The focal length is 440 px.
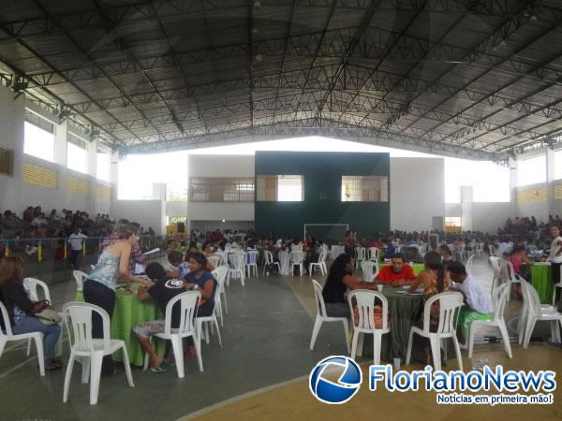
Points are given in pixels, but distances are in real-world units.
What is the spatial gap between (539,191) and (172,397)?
81.5 feet

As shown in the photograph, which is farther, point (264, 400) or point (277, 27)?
point (277, 27)

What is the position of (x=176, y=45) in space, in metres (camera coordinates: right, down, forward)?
(-2.87, -4.54, 11.95)

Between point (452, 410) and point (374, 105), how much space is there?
63.5ft

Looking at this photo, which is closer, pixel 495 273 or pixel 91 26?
pixel 495 273

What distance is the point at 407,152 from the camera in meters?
26.2

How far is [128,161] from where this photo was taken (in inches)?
1005

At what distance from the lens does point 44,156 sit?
15.6m

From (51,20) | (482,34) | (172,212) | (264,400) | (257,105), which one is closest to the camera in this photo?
(264,400)

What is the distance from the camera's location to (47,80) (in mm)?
13000

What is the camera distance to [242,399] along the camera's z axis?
3.11 meters

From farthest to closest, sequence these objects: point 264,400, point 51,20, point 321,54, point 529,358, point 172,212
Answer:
point 172,212
point 321,54
point 51,20
point 529,358
point 264,400

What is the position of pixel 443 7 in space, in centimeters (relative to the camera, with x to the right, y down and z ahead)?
(379, -473, 1016)

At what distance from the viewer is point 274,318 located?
584cm

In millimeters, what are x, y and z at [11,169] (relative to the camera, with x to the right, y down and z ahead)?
(-7975, -1207, 12898)

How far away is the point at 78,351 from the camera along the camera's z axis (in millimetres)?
3107

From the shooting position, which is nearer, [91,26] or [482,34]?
[91,26]

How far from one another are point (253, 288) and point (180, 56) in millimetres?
7778

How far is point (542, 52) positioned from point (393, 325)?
38.5ft

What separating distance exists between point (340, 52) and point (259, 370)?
44.9 ft

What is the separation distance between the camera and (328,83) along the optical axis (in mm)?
19031

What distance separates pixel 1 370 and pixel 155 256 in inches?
534

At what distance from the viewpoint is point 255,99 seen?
19.4m
